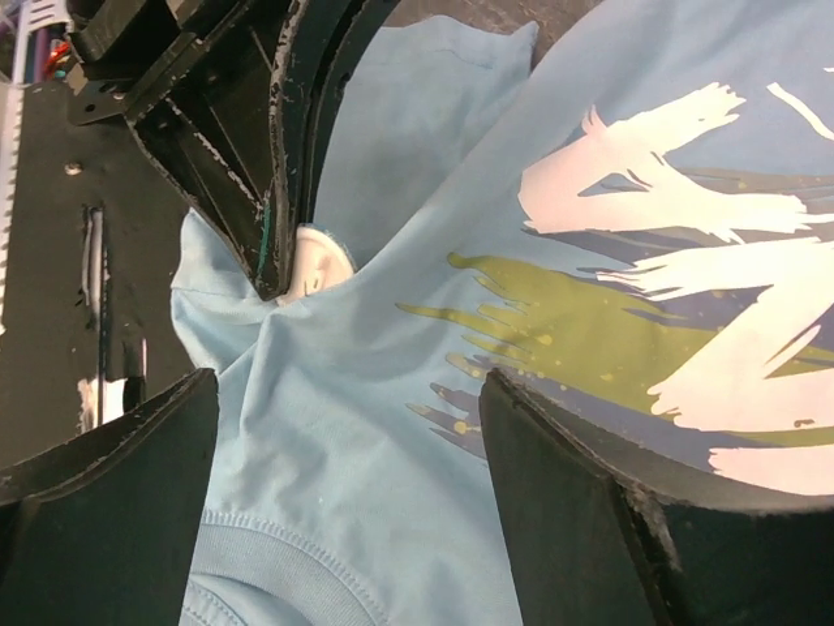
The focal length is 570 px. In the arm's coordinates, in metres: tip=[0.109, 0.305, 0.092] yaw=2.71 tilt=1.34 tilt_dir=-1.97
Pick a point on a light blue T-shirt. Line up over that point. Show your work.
Light blue T-shirt: pixel (619, 224)
Where the gripper would land: (382, 444)
Offset right in the image: about 0.106 m
Offset up in the image: about 0.091 m
Image right, in the arm's axes = (cos(yaw), sin(yaw)) = (cos(2.71), sin(2.71)) = (-0.908, 0.418)
Image up, in the arm's axes = (-sin(yaw), cos(yaw)) = (-0.418, -0.908)
Move = offset right * image right + offset up * image up = 0.106 * (-0.908, 0.418) + 0.091 * (-0.418, -0.908) = (-0.134, -0.038) m
New position = tip + move = (0.109, 0.305) + (-0.134, -0.038) = (-0.025, 0.267) m
Distance to move = sqrt((-0.134)^2 + (-0.038)^2) = 0.139 m
Lined up to begin with (within 0.02 m)? 0.139 >= 0.02, so no
